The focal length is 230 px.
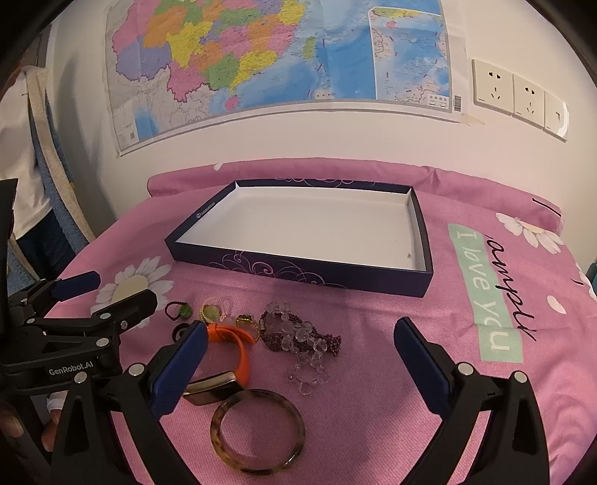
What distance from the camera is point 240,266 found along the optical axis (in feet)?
0.77

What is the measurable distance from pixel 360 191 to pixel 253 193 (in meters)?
0.18

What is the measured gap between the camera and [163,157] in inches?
19.82

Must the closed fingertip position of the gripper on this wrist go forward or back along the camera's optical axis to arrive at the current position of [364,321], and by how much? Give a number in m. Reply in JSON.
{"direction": "forward", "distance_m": 0.048}

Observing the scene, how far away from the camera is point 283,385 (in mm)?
143

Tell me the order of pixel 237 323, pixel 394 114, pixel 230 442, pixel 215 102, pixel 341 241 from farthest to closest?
pixel 215 102, pixel 394 114, pixel 341 241, pixel 237 323, pixel 230 442

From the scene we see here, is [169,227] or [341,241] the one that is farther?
[169,227]

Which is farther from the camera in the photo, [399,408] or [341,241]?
[341,241]

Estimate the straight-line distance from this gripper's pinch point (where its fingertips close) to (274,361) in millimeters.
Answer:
54

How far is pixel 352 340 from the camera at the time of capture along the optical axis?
16.5cm

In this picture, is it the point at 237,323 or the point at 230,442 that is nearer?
the point at 230,442

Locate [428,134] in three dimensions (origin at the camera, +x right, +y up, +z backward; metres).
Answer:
(0.222, 0.214, -0.306)

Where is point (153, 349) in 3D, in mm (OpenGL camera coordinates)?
(-134, -84, -167)

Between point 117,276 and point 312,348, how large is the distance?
0.29 metres

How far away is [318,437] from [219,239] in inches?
10.12

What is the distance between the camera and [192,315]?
0.20 m

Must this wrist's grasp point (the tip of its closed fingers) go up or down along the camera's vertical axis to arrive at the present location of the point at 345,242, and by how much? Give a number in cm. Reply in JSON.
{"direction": "up", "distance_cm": 5.4}

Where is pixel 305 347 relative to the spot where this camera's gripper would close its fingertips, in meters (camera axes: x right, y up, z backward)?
(0.003, -0.027, -0.026)

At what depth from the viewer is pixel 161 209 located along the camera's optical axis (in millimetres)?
411

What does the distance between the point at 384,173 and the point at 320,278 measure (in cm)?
25.9

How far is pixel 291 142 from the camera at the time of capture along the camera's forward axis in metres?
0.40

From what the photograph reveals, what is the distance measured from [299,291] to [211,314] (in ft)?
0.28

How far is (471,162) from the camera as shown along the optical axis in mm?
302

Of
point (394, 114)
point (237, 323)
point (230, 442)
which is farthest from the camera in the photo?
point (394, 114)

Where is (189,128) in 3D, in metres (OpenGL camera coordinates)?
(-0.260, 0.307, -0.431)

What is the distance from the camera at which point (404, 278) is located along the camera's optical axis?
0.18 meters

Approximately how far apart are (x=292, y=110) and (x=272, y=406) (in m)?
0.43
